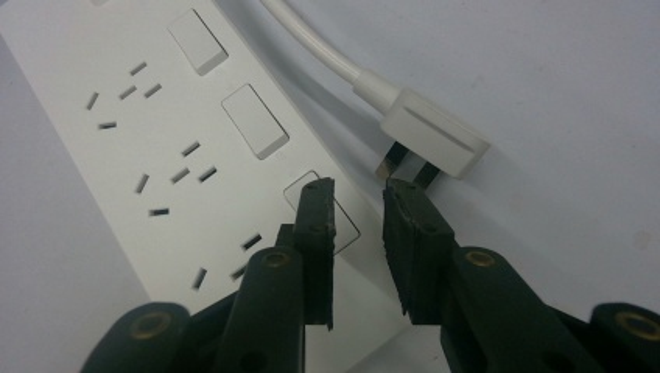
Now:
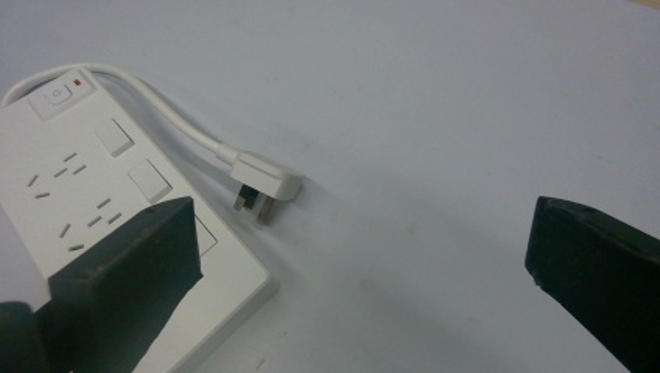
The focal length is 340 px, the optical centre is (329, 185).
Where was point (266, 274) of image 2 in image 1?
hidden
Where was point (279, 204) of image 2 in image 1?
[433, 170]
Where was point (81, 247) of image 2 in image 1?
[166, 213]
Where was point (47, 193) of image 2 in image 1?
[113, 123]
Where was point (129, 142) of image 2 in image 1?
[221, 52]
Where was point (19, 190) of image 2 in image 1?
[77, 113]
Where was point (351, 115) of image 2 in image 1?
[557, 33]
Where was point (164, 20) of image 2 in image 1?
out of view
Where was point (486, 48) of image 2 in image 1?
out of view
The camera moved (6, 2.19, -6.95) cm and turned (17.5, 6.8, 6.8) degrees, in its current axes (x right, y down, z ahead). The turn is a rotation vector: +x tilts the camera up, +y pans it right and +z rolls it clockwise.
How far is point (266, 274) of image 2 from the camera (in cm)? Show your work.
In image 1: hidden, so can't triangulate
Estimated depth ≈ 17.0 cm
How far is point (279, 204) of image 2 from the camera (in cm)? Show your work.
In image 1: (433, 170)
Lens distortion: small
Corrected for the turn = (433, 170) rotated by (-17.5, -6.8, -6.8) degrees = (396, 265)
Parallax in x = 396 - 279 = 117 px
Pixels from centre = 396 - 329 = 67 px
Depth = (focal length · move right - pixels from centre · move ahead) / parallax = (340 · 6 - 67 · (-6.95)) / 117 = (2040 - (-465.65)) / 117 = 2505.65 / 117 = 21.4 cm
